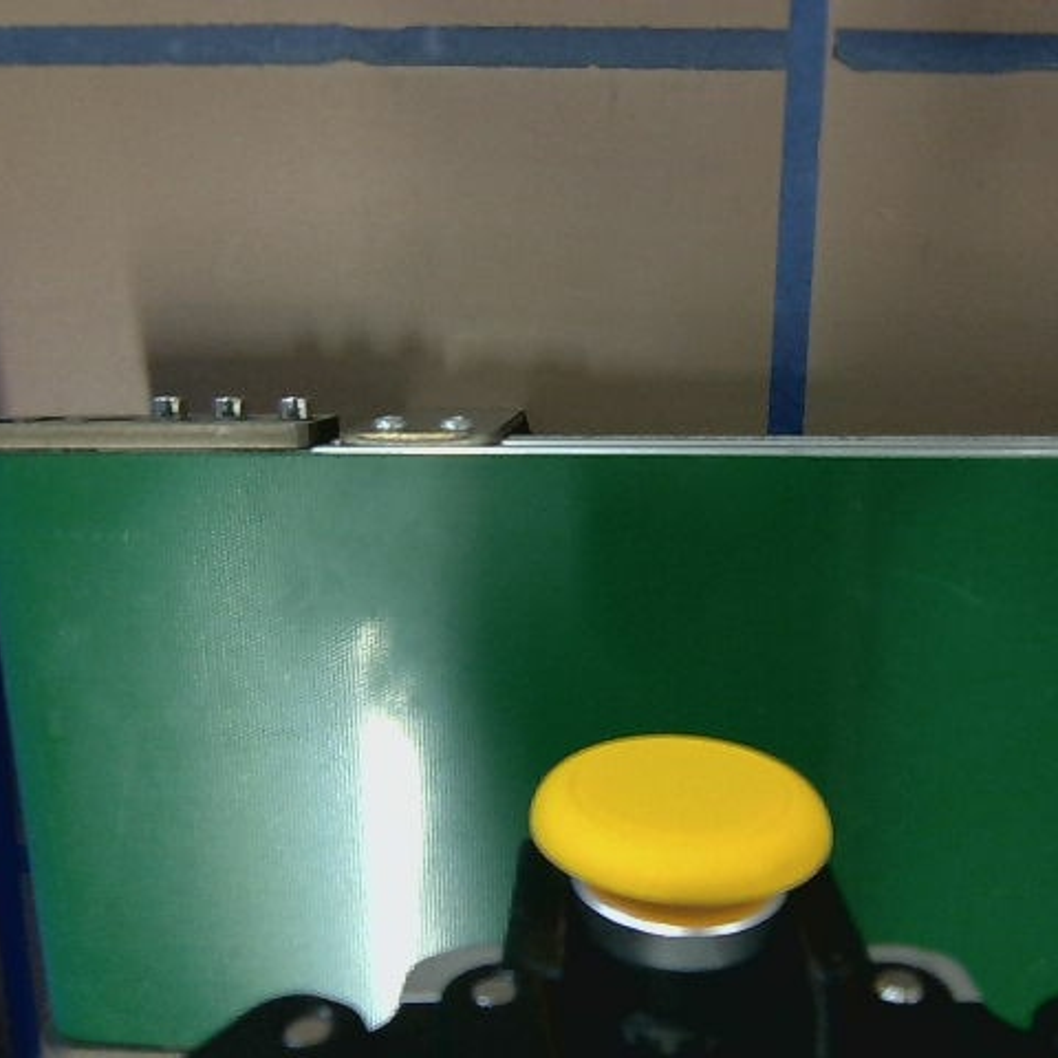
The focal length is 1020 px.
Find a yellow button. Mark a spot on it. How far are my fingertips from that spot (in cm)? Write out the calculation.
Where the fingertips would meet: at (684, 899), depth ≈ 16.0 cm
Yellow button: at (666, 821), depth ≈ 13.2 cm
Forward = object depth − fingertip depth = 13.2 − 16.0 = -2.8 cm
Right of the fingertips ≈ -0.5 cm
Down from the fingertips ≈ -2.0 cm
Total distance = √(forward² + right² + down²) = √((-2.8)² + (-0.5)² + (-2.0)²) = 3.5 cm
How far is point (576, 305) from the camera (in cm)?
28.0
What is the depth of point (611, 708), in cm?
23.2
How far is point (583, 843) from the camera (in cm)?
13.0
